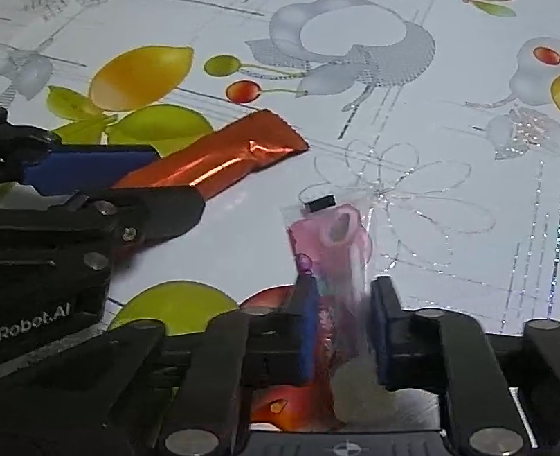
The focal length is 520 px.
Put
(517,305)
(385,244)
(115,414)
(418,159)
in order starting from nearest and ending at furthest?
(115,414)
(517,305)
(385,244)
(418,159)

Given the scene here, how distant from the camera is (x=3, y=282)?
0.11 metres

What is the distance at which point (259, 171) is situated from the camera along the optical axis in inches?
8.50

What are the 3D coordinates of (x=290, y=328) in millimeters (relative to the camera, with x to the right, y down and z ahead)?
(2, 20, 100)

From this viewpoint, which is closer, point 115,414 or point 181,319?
point 115,414

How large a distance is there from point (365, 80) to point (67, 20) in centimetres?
20.6

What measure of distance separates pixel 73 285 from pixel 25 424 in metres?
0.07

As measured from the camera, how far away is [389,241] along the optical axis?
0.19m

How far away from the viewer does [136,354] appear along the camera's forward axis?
0.08m

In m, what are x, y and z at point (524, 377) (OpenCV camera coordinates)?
(0.043, 0.028, 0.084)

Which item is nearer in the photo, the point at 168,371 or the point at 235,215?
the point at 168,371

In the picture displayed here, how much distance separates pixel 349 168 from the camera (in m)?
0.21

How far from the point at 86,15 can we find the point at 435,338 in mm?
308

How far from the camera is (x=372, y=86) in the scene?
244 millimetres

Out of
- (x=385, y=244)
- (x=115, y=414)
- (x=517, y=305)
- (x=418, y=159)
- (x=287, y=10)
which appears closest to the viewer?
(x=115, y=414)

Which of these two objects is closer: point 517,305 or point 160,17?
point 517,305

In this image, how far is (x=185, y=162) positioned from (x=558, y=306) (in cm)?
15.2

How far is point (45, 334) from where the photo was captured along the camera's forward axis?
121 mm

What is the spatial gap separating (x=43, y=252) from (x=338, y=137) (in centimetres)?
14.2

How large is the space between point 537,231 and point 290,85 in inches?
5.33

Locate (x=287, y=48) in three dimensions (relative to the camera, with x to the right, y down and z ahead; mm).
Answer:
(3, -96, 267)

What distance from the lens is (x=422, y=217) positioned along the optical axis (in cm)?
19.6

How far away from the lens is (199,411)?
67 millimetres
